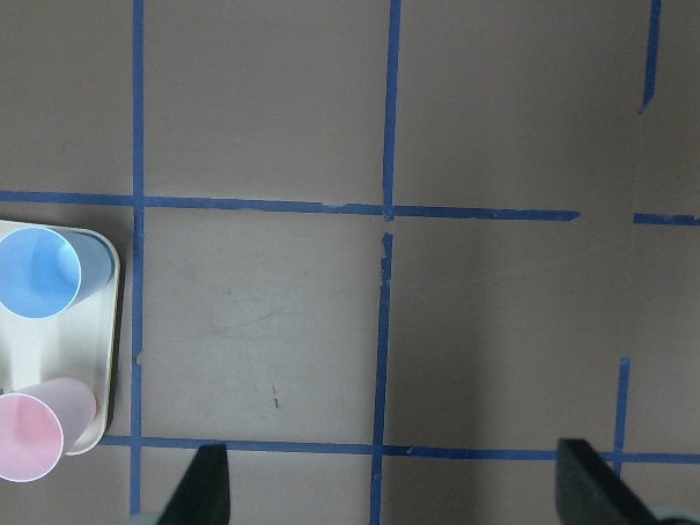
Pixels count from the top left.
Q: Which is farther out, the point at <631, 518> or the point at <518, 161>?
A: The point at <518, 161> is further away.
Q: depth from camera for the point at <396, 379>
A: Estimated at 531 mm.
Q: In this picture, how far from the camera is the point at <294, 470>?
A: 539 mm or so.
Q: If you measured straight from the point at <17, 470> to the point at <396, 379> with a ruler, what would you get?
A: They're about 343 mm apart.
